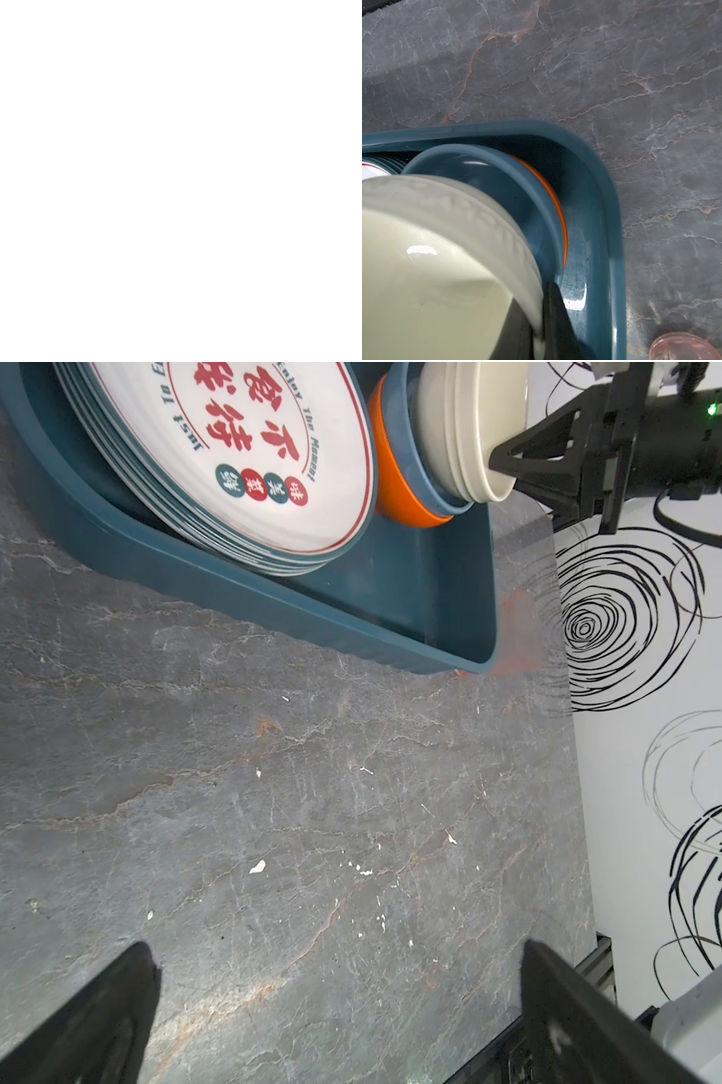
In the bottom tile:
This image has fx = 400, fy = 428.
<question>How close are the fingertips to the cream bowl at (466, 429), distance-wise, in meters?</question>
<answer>Approx. 0.321 m.</answer>
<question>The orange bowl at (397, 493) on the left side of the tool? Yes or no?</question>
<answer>No.</answer>
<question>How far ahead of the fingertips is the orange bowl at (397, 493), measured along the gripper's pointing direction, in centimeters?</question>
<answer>Approx. 29.8 cm.</answer>
